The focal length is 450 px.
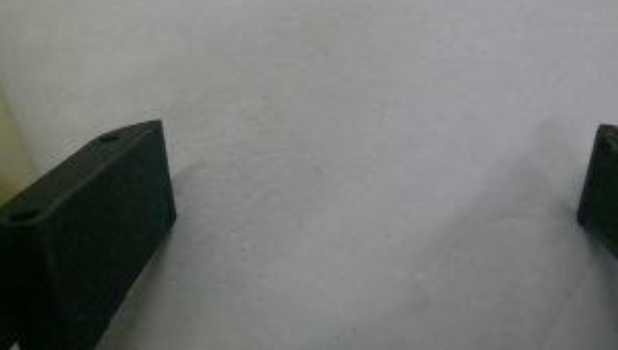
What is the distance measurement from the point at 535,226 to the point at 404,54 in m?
0.053

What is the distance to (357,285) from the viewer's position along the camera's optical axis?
0.304 ft

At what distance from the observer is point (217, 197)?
102 millimetres

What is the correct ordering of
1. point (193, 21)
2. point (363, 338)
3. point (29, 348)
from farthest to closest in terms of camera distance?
point (193, 21) > point (363, 338) > point (29, 348)

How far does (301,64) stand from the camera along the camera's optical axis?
0.114 m

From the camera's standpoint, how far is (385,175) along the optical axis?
0.101 metres

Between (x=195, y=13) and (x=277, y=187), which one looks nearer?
(x=277, y=187)

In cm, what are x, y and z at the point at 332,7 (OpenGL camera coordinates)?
(0.7, 4.7, -12.1)

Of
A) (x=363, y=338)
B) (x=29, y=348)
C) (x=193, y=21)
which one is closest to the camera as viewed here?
(x=29, y=348)

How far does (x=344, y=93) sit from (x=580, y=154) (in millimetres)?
59

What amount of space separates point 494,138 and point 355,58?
4.1cm

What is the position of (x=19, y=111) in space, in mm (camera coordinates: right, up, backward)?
(-70, 16, -114)

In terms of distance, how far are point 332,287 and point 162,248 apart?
3.7 cm

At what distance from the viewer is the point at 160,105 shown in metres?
0.112

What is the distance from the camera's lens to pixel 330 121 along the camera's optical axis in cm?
10.8

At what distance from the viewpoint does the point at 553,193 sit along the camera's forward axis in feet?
0.319

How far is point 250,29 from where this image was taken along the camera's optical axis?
120 millimetres

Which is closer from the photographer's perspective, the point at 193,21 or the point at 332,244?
the point at 332,244

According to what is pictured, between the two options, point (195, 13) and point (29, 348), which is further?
point (195, 13)

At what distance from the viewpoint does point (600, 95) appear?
0.348 ft

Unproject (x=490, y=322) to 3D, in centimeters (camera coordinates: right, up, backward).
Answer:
(3.7, -3.0, -8.8)

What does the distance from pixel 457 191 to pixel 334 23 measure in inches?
2.20

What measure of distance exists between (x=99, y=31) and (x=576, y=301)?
133 millimetres
